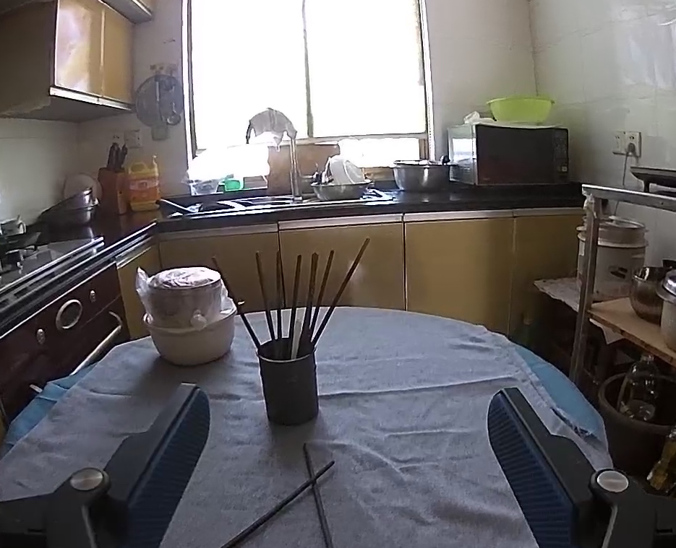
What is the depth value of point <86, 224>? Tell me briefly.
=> That's 1.57 m.
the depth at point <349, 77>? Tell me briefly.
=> I'd say 1.96 m.
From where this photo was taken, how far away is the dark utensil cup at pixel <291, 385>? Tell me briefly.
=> 0.57 m or so.
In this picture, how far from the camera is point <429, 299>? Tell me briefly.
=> Roughly 1.58 m.
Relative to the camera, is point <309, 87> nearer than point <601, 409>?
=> no
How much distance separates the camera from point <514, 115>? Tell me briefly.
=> Roughly 1.68 m.
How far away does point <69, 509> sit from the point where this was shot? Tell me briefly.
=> I'd say 0.06 m.
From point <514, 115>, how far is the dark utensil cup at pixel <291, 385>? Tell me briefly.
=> About 1.59 m apart.
